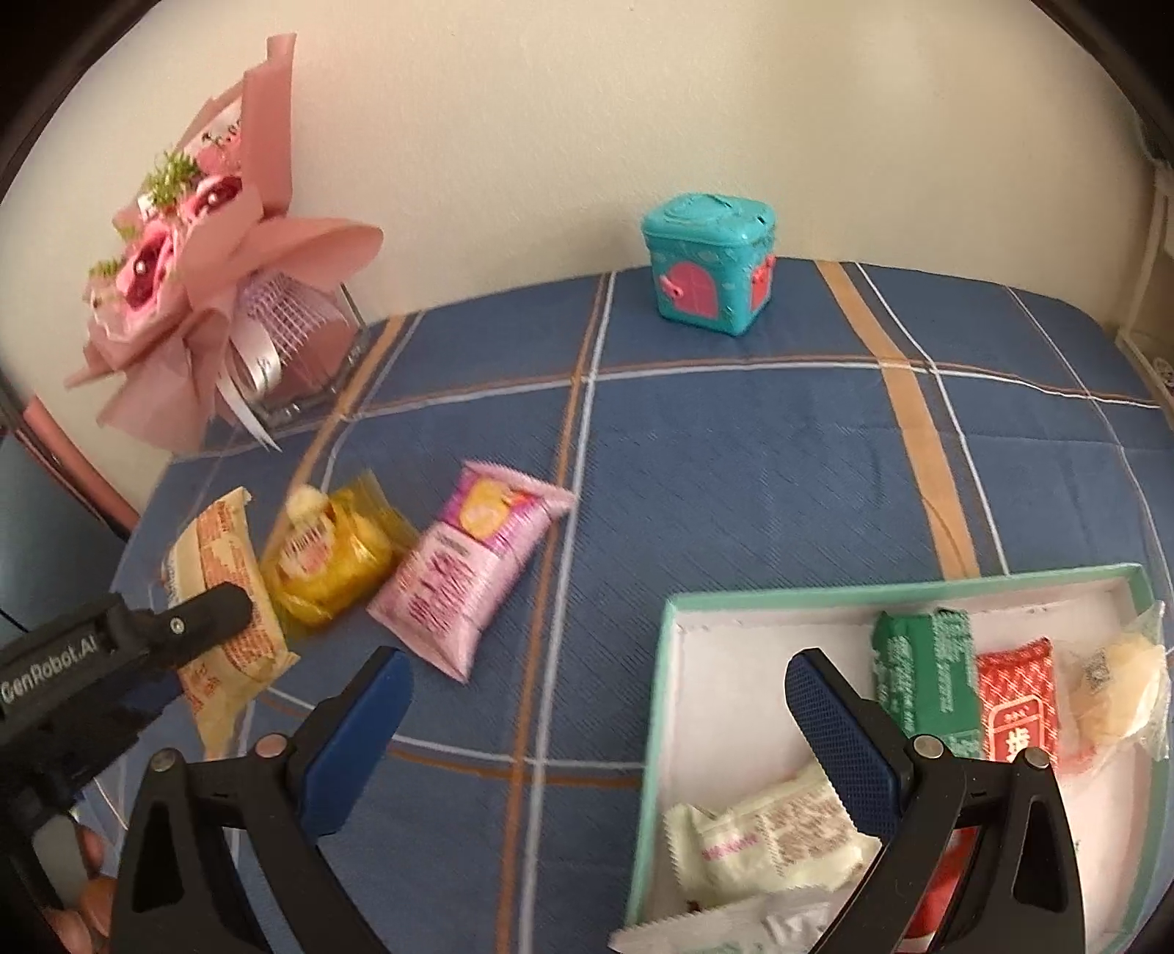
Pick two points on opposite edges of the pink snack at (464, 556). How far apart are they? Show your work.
Real size ~ 4.9 cm
Edge pixels: (424, 532), (513, 586)
Apparent size = sqrt((513 - 424)**2 + (586 - 532)**2) = 104 px
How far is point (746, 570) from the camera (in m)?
0.197
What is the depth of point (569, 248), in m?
0.362
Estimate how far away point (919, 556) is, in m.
0.180
